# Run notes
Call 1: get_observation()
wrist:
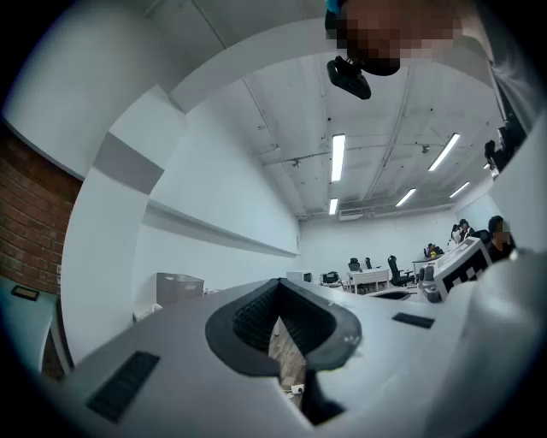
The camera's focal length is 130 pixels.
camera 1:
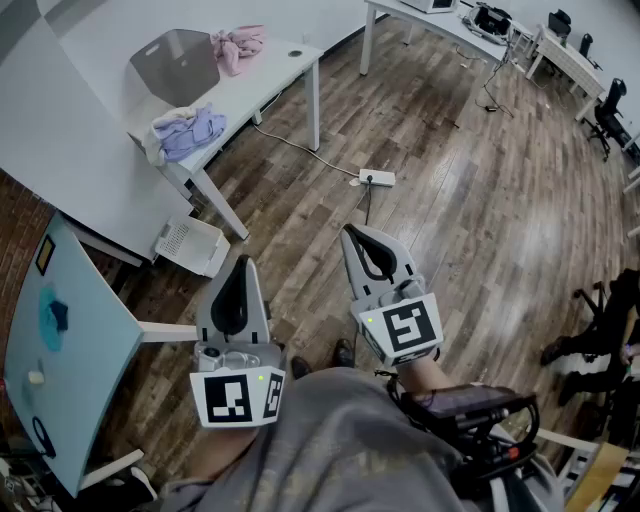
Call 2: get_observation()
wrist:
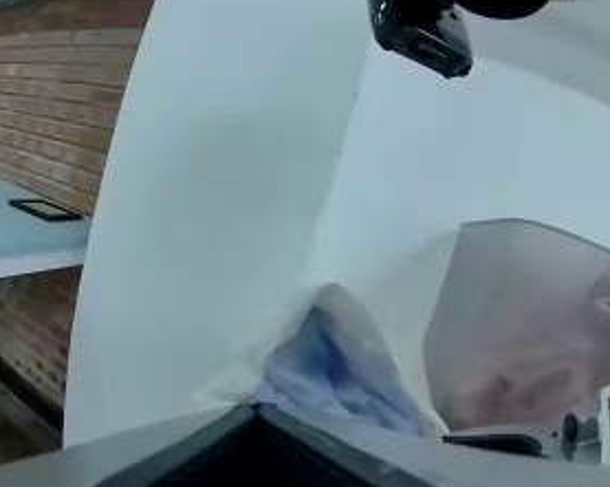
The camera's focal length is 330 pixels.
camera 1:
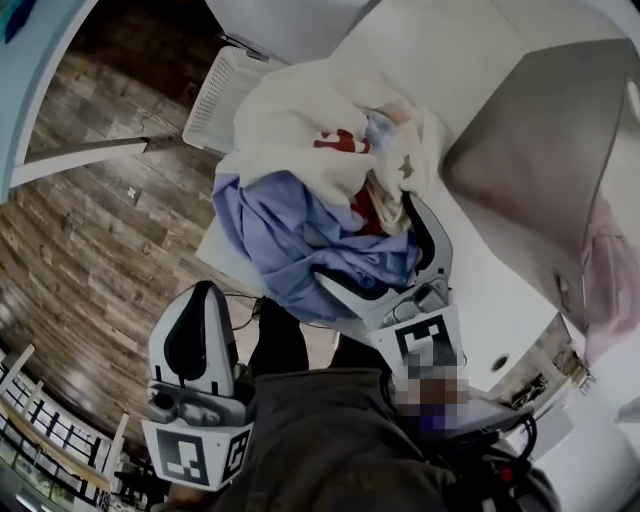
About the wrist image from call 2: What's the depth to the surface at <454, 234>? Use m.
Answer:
0.61 metres
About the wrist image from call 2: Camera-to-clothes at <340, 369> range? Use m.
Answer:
0.21 metres
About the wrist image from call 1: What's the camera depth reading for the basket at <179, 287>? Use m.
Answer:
0.60 metres
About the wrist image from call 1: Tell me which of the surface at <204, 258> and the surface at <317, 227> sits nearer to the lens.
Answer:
the surface at <204, 258>
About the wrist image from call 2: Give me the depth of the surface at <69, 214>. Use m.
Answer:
0.66 metres
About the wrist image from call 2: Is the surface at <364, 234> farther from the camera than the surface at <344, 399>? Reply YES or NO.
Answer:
YES
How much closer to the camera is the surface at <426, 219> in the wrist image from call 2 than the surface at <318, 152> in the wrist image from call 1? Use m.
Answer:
1.77 metres
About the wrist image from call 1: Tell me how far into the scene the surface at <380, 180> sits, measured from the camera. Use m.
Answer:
3.36 metres
